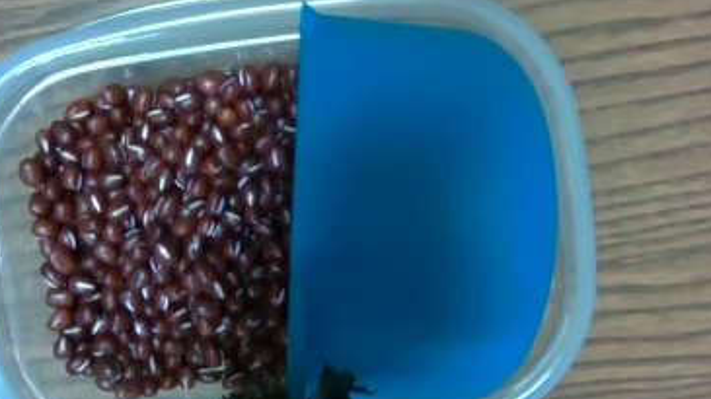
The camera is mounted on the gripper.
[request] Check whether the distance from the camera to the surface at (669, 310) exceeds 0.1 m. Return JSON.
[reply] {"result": true}
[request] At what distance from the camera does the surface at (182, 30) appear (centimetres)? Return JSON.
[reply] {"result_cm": 15.3}
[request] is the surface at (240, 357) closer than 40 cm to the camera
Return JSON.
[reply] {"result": true}
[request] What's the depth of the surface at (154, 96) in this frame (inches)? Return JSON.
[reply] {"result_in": 6.9}
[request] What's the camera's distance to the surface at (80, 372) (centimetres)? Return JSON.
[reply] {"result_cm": 17.5}
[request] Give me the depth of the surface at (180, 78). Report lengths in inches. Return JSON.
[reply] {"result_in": 6.9}
